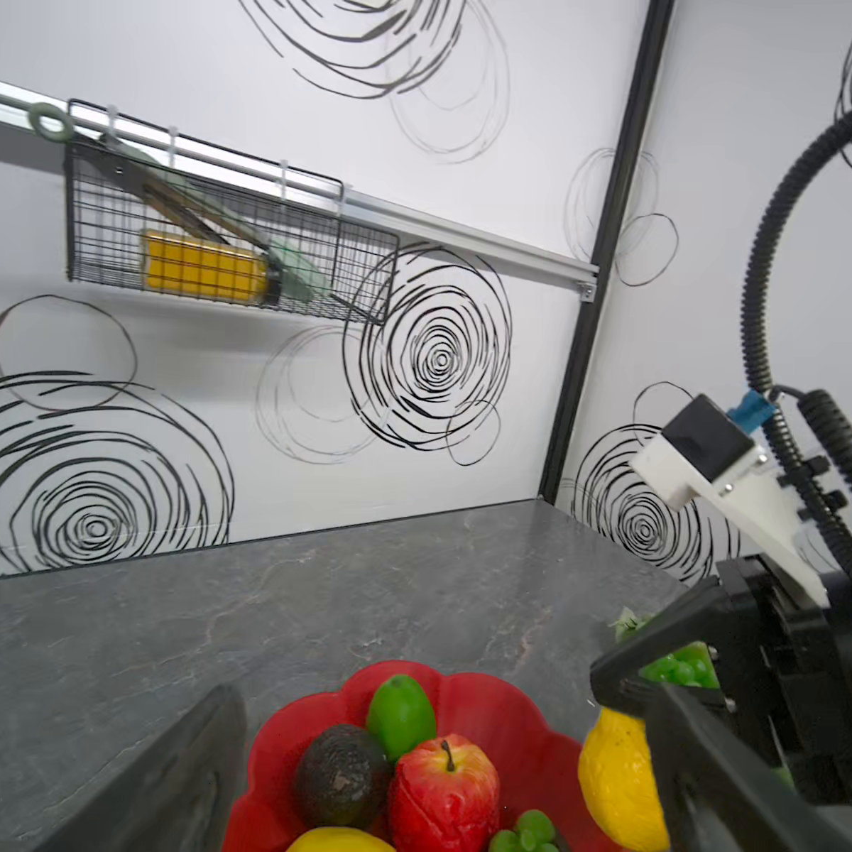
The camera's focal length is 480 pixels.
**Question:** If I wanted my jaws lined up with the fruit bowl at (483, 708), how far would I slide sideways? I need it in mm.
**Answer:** right by 32 mm

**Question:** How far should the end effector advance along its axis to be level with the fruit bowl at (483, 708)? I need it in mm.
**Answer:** 192 mm

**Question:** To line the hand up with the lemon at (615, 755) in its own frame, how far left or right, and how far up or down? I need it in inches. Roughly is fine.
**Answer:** right by 3 in, down by 6 in

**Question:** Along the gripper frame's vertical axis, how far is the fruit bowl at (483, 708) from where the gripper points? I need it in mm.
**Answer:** down by 275 mm

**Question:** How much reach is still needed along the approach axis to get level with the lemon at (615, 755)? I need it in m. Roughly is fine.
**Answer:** 0.08 m

